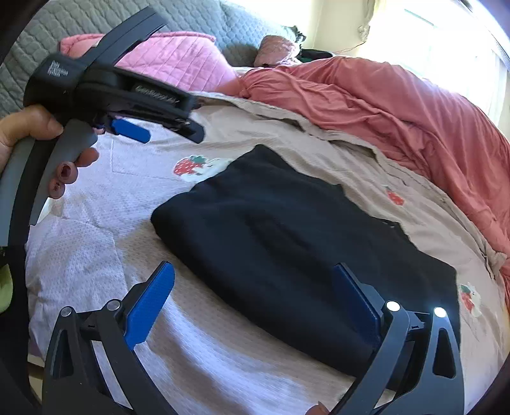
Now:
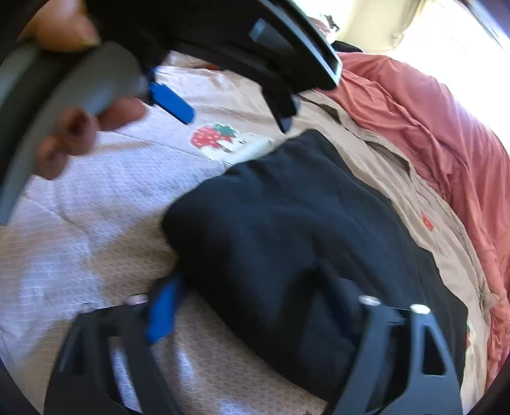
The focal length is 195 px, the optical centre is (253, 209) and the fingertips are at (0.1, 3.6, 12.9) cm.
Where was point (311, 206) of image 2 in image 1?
[251, 200]
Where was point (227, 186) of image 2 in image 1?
[185, 196]
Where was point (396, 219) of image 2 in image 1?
[337, 197]
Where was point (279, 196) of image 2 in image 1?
[227, 197]
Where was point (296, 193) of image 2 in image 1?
[240, 194]
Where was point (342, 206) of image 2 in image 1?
[276, 196]
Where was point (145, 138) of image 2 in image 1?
[142, 174]
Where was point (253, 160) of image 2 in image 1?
[211, 176]
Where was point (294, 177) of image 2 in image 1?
[240, 182]
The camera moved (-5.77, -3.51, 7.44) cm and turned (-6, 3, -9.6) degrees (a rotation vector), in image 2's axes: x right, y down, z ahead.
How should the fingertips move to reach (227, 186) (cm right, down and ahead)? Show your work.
Same point in image 1: (185, 196)
Lens distortion: too large to triangulate
Depth ≈ 12.3 cm
Right of the camera = (x − centre x) × depth / focal length = (227 − 253) × 12.3 / 195 = -1.6 cm
Down from the camera = (y − centre y) × depth / focal length = (186 − 209) × 12.3 / 195 = -1.5 cm
From the fingertips = (right, down, depth) − fingertips = (-1.6, -1.5, 12.3) − (0.1, 3.6, 12.9) = (-1.7, -5.1, -0.6) cm
Between the fingers? no
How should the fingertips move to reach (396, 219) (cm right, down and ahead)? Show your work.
Same point in image 1: (337, 197)
Lens distortion: too large to triangulate
Depth ≈ 18.0 cm
Right of the camera ≈ 16.4 cm
Down from the camera ≈ 1.1 cm
From the fingertips = (right, down, depth) − fingertips = (16.4, 1.1, 18.0) − (0.1, 3.6, 12.9) = (16.3, -2.5, 5.1) cm
Between the fingers? no
